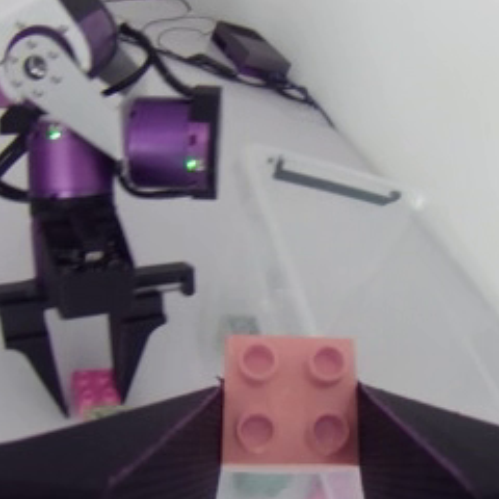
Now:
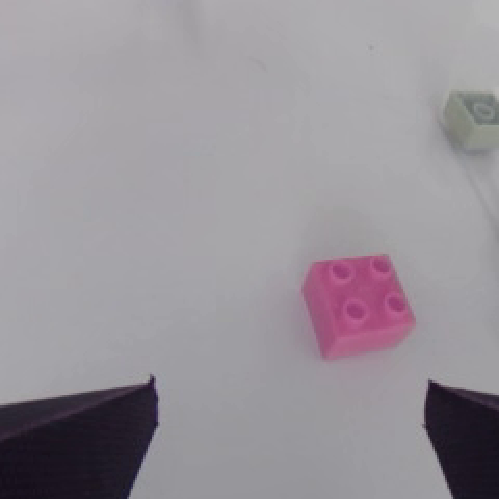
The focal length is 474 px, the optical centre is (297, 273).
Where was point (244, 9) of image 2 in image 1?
hidden
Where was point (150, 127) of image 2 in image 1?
hidden
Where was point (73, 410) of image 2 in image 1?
on the gripper
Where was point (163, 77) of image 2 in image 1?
hidden
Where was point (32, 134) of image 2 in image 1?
out of view
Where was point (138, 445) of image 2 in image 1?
on the gripper
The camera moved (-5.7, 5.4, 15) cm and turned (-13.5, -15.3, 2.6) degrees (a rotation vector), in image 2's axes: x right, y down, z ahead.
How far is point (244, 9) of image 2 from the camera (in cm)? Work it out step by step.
In image 1: hidden, so can't triangulate
Depth ~ 31.4 cm
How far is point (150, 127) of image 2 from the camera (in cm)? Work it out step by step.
In image 1: hidden, so can't triangulate
Depth ~ 22.3 cm
